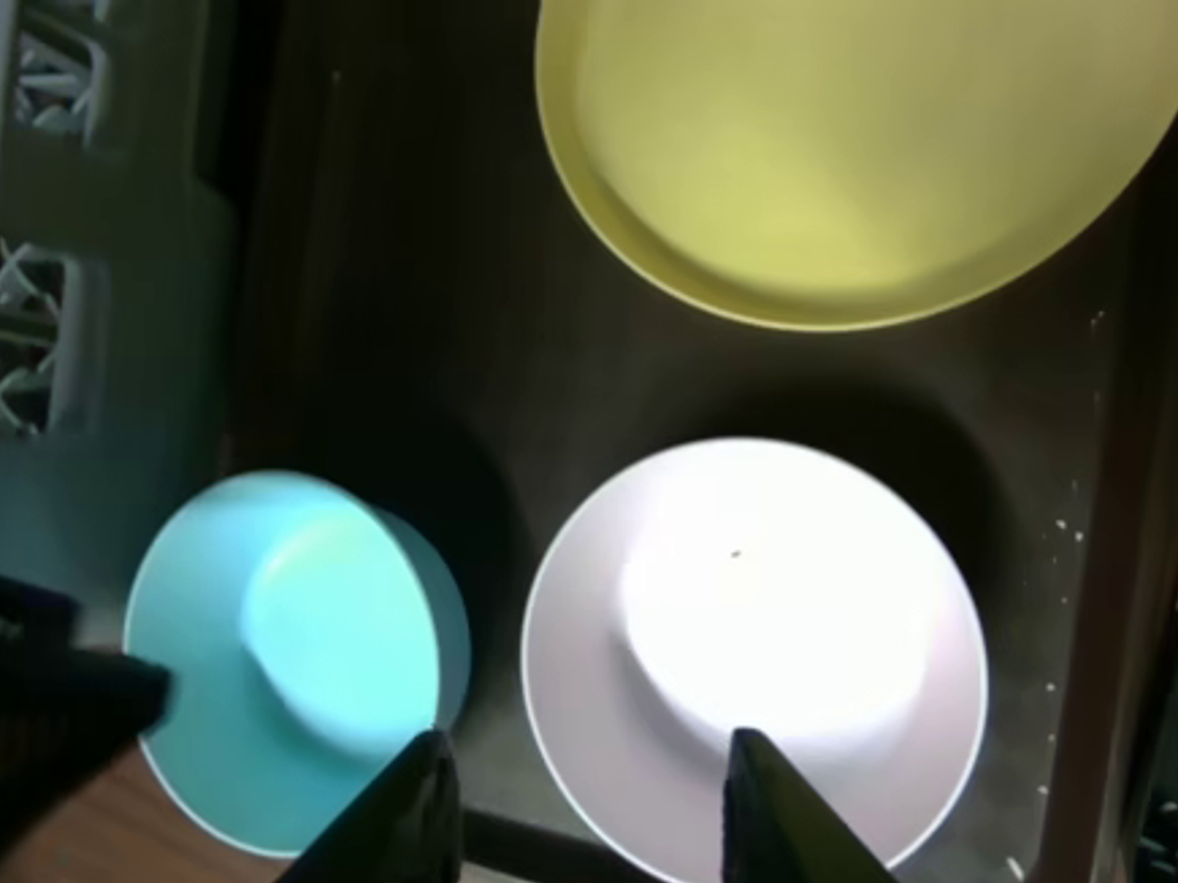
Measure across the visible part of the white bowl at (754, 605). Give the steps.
True span ≈ 12.4 cm
Edge pixels: (526, 700), (980, 623)
Span in pixels = sqrt((980 - 526)^2 + (700 - 623)^2) = 460 px
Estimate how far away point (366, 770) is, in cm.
31.0
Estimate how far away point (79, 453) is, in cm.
28.7
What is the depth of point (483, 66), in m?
0.307
